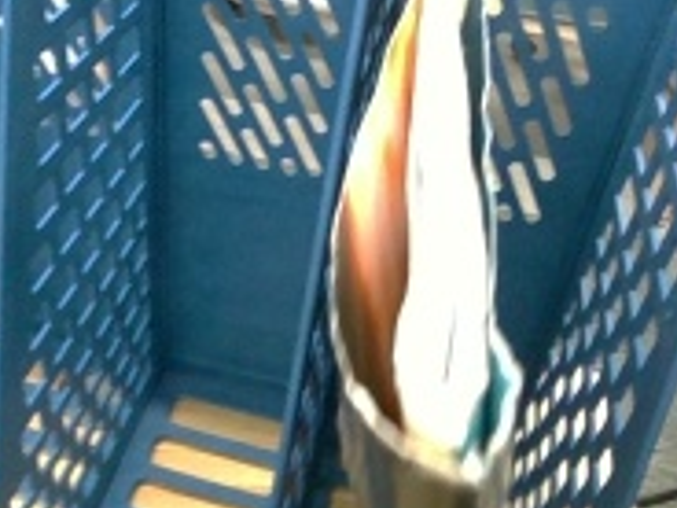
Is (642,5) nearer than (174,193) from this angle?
Yes

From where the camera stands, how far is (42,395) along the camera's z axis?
0.247 m

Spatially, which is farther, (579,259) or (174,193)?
(174,193)

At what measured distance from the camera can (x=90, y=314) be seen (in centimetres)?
27.6

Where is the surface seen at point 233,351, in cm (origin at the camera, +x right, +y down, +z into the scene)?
(-5.0, 4.5, 37.5)

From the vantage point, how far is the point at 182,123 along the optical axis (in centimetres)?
29.9

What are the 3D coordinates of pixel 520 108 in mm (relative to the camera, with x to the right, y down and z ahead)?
(60, -49, 270)

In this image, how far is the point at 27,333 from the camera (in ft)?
0.744

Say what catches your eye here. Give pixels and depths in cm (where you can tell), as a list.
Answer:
- rack [79, 130]: 23.0 cm
- magazine [428, 241]

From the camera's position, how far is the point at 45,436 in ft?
0.852

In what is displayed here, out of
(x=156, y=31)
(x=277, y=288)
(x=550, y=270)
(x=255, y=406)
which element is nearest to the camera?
(x=156, y=31)

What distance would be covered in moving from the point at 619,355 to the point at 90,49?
6.81 inches

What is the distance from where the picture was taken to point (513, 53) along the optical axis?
0.259m

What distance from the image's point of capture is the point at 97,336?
0.287m

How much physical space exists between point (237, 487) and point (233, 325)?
7.0cm

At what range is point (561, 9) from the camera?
0.247 metres

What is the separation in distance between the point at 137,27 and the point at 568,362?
7.15 inches

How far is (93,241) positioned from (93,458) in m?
0.100
